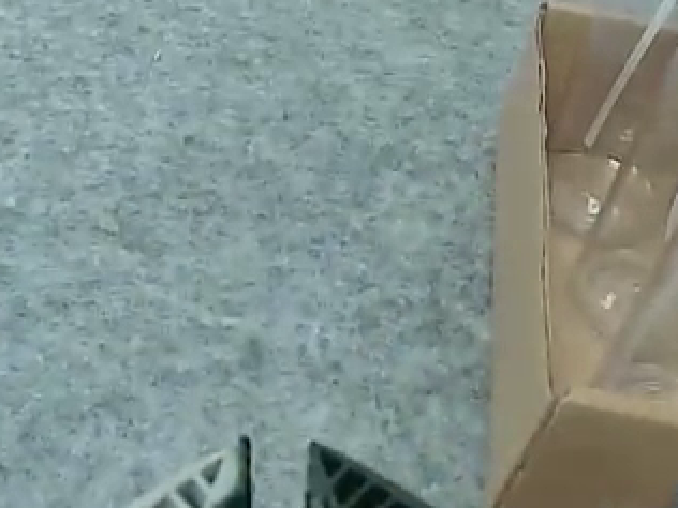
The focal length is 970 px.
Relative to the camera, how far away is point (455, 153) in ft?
1.21

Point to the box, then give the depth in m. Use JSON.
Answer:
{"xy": [668, 476], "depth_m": 0.237}

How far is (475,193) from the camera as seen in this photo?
13.98 inches

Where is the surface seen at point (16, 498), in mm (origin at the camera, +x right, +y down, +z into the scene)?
(-83, 63, 249)

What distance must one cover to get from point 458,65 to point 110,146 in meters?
0.15

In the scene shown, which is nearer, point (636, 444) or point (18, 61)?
point (636, 444)

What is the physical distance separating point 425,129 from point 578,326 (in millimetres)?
98

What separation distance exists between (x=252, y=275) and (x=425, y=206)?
0.07m

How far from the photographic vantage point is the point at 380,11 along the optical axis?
42.4cm

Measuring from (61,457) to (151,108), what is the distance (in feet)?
0.49

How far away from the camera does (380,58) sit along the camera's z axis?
40.1cm

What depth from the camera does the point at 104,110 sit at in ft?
1.17

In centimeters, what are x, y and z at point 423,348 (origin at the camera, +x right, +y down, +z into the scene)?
(2.7, 3.0, 30.5)

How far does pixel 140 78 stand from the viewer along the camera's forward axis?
0.37 meters

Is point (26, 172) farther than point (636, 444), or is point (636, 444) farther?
point (26, 172)

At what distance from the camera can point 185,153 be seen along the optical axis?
347 millimetres

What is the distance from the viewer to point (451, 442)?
28.2 cm
